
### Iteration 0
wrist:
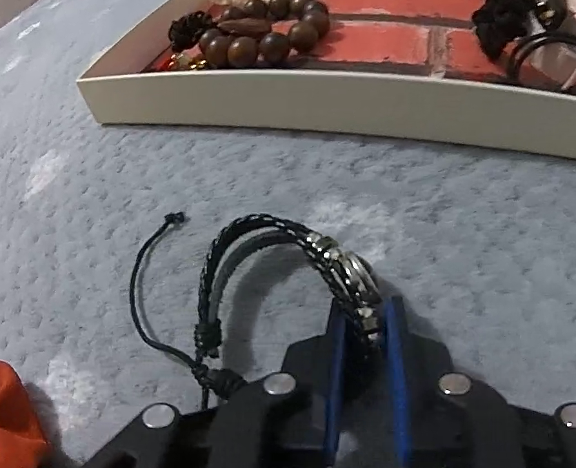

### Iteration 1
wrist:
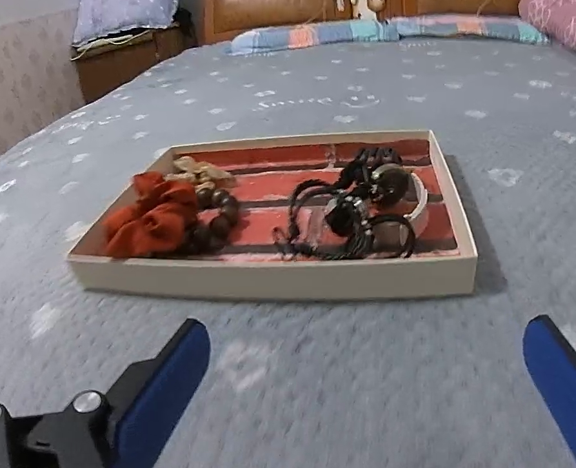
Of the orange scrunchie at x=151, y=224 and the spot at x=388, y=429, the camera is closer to the spot at x=388, y=429.
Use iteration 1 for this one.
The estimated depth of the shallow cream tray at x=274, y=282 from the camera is 272 millimetres.

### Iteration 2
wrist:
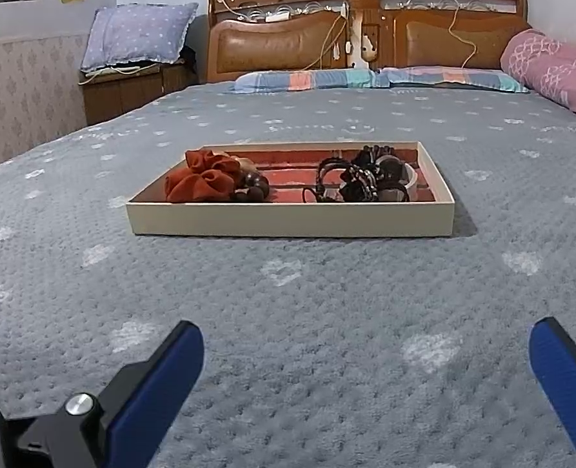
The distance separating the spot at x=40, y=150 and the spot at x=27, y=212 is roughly 582 millimetres.

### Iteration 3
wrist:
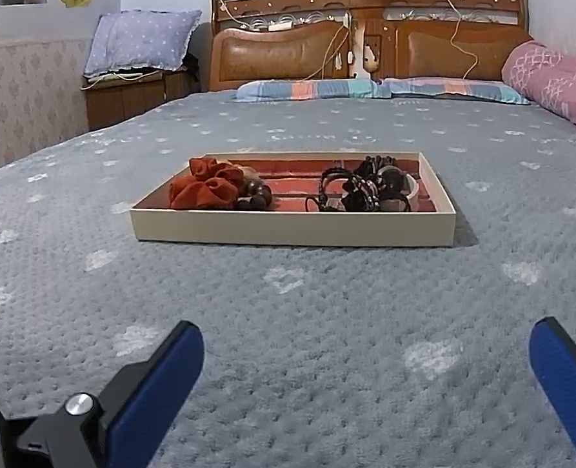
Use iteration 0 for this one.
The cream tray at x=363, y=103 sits 164 millimetres from the camera.
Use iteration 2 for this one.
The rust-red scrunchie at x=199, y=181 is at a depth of 384 millimetres.
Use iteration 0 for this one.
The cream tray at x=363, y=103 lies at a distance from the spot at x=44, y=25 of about 574 millimetres.
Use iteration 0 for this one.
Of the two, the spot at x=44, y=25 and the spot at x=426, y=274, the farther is the spot at x=44, y=25.
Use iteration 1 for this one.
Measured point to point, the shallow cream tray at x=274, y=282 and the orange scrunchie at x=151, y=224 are 112 millimetres apart.
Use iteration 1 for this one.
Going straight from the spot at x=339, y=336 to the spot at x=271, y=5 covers 1878 millimetres.
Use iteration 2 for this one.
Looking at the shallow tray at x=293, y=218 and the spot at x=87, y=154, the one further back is the spot at x=87, y=154.
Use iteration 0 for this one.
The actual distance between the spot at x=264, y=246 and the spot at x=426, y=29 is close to 197 millimetres.
